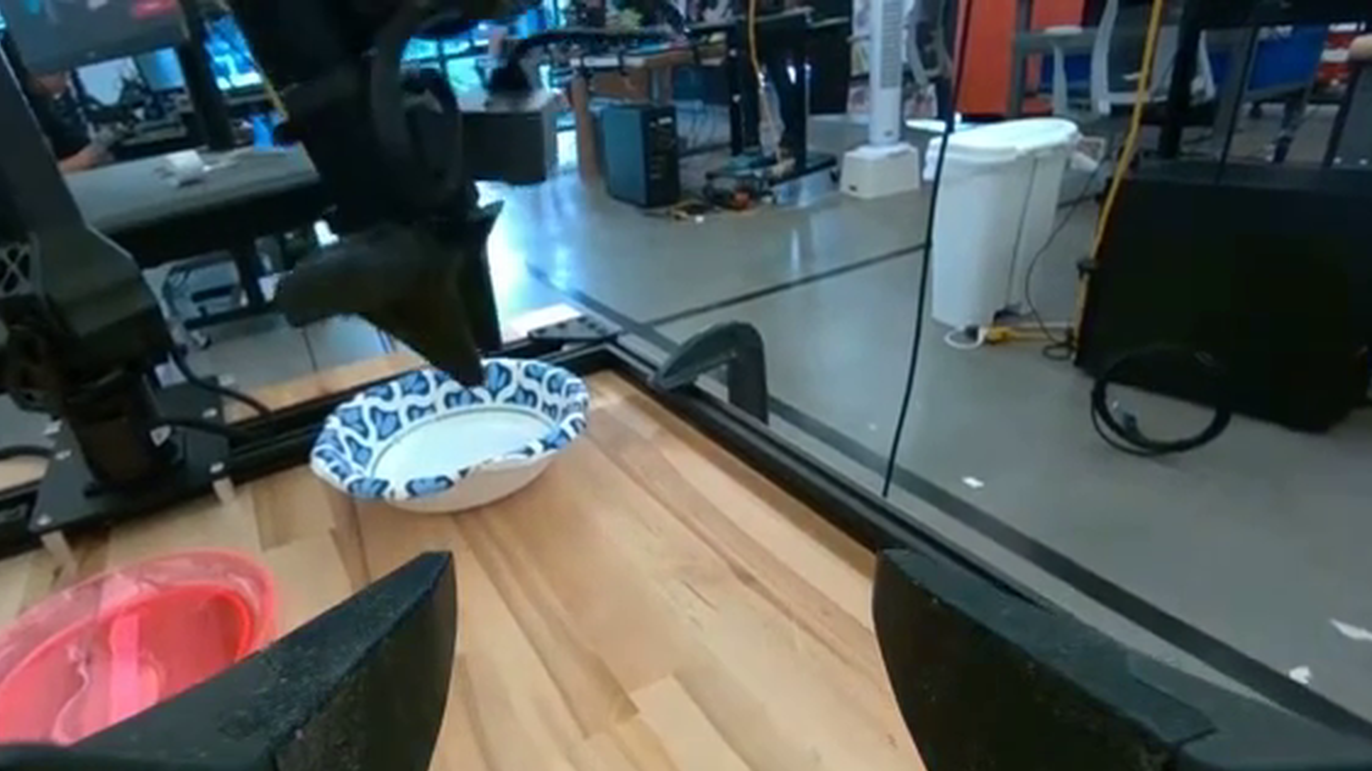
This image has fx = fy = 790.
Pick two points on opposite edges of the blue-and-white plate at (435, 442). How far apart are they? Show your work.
True span: about 17.4 cm
Edge pixels: (310, 458), (585, 418)
Apparent span = sqrt((585 - 310)^2 + (458 - 418)^2) = 278 px
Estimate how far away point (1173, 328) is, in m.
2.00
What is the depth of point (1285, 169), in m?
1.85
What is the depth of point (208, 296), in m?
3.47
